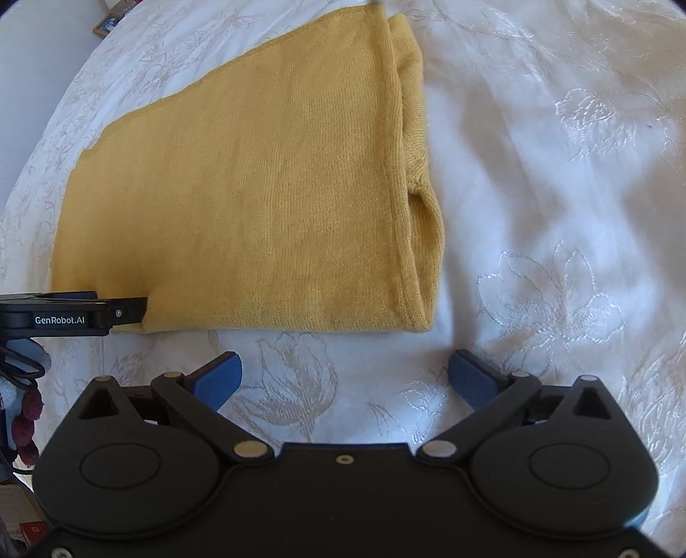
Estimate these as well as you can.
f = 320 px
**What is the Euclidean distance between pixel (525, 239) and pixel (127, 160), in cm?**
34.3 centimetres

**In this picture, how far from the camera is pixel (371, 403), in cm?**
13.6 centimetres

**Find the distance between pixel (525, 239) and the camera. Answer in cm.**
12.1 centimetres

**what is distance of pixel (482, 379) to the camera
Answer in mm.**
95 millimetres

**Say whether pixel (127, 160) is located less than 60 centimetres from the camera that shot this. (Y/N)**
Y

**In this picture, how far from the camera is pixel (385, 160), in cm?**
14.8 centimetres

